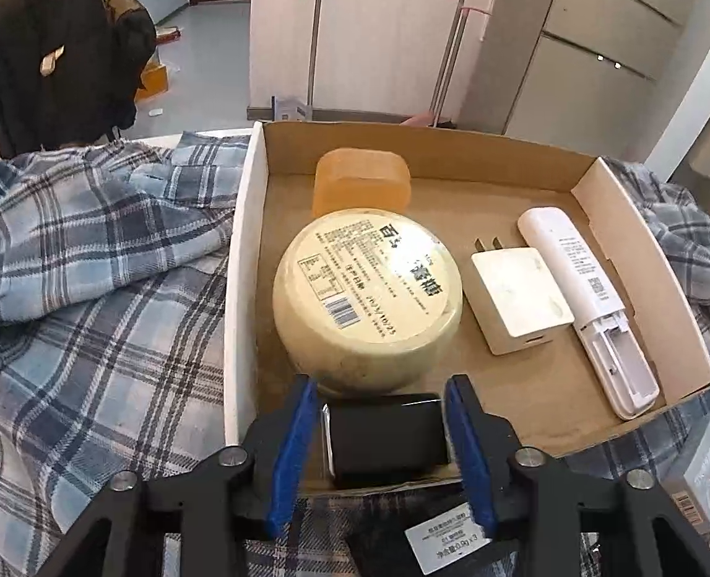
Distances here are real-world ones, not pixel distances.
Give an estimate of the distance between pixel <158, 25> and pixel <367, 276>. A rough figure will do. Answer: 3.71 m
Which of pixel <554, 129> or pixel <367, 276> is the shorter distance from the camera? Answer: Pixel <367, 276>
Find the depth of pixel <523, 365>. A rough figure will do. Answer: 0.17 m
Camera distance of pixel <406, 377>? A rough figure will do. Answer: 0.13 m
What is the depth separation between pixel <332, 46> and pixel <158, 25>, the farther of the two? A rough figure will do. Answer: 1.14 m
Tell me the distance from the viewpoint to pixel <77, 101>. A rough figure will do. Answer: 0.85 m
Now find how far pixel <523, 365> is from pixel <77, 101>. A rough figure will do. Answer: 1.34 m
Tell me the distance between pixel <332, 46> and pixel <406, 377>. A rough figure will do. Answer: 1.53 m
